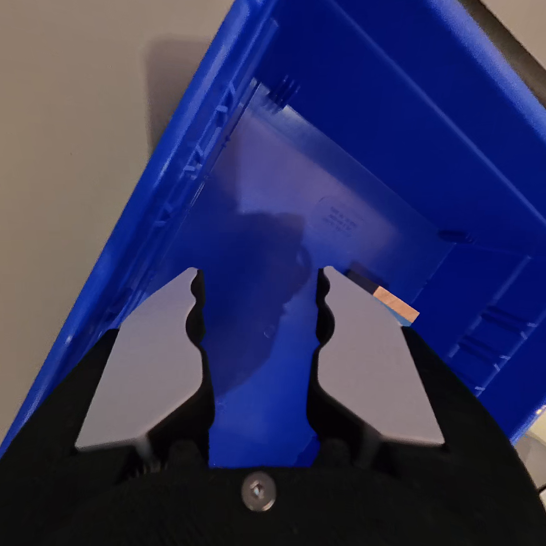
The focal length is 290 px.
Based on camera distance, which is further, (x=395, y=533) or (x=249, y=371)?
(x=249, y=371)

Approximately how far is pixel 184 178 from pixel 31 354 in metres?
0.17

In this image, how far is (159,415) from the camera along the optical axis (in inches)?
2.53

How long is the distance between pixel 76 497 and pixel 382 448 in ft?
0.20

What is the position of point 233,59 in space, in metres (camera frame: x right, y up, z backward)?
(-0.012, 0.064, -0.092)

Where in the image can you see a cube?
(396, 304)

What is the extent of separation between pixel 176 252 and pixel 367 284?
12.7 cm

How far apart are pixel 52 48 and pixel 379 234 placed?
0.22 metres

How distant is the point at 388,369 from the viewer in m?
0.08

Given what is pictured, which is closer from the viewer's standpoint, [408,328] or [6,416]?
[408,328]

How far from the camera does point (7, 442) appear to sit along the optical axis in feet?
0.30

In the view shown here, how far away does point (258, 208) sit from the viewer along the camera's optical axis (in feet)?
0.63

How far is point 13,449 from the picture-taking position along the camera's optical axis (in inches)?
2.23

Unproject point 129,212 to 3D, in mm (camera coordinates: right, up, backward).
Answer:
(-41, 17, -84)

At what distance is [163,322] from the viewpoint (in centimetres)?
9.3

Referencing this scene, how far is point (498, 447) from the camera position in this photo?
0.198ft

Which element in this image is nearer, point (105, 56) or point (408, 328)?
point (408, 328)

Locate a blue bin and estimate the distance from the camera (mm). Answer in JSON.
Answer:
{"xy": [424, 88], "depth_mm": 117}

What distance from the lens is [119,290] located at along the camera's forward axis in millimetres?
112
